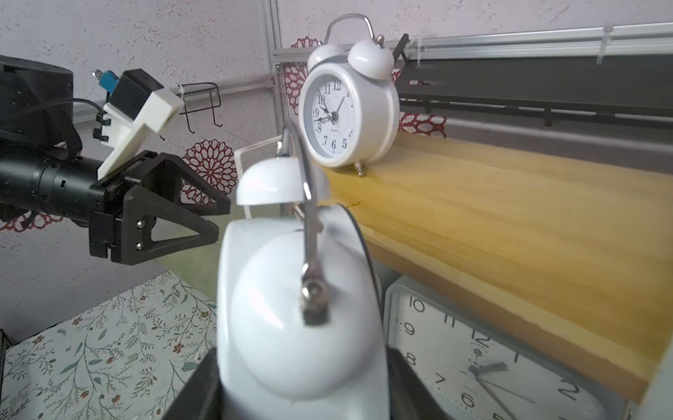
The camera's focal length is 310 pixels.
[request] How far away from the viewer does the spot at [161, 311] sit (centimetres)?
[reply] Around 60.4 centimetres
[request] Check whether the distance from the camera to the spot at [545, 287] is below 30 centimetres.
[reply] Yes
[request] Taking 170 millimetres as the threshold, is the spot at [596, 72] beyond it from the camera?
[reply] Yes
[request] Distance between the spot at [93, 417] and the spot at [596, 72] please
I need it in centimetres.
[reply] Around 79.2 centimetres
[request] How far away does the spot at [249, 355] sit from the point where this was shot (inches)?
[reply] Around 2.9 inches
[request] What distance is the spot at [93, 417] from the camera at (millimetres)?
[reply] Around 434 millimetres
